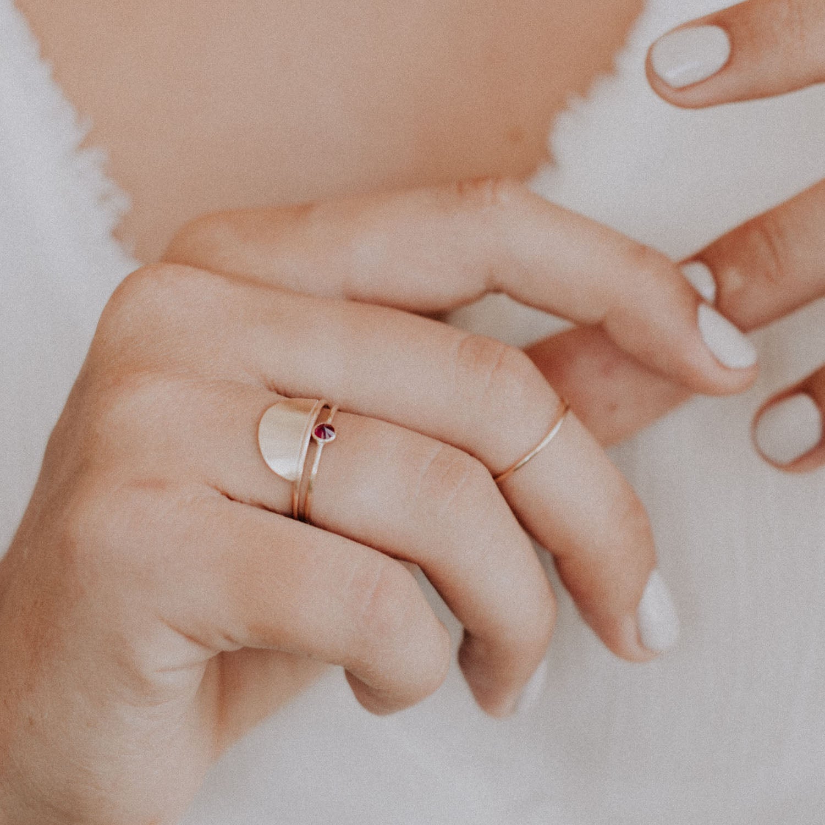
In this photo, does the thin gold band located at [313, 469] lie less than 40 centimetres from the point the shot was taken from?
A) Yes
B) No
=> A
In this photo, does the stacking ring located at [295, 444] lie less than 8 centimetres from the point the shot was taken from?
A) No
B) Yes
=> A
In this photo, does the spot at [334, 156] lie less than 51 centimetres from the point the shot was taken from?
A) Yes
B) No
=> A
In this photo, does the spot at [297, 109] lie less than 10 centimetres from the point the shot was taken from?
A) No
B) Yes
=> A
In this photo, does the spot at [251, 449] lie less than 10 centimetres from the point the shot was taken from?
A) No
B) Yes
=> A
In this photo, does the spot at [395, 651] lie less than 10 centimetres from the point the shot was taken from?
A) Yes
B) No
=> B
